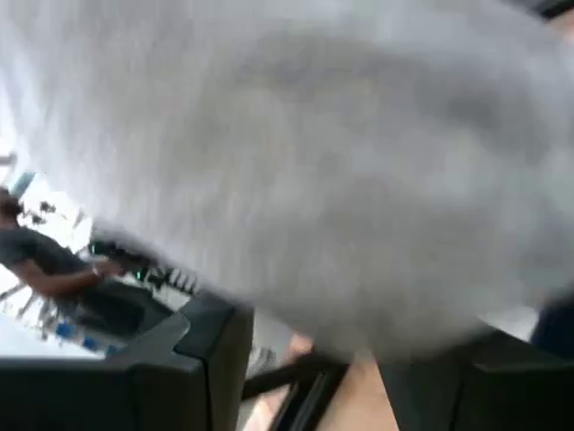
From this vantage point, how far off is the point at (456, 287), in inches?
2.9 inches
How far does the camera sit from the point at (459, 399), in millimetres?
63 millimetres
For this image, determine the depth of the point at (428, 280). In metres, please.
0.073 metres
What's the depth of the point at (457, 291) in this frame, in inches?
2.9 inches
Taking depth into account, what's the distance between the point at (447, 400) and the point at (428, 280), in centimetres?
2.1 centimetres
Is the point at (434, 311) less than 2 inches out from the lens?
no
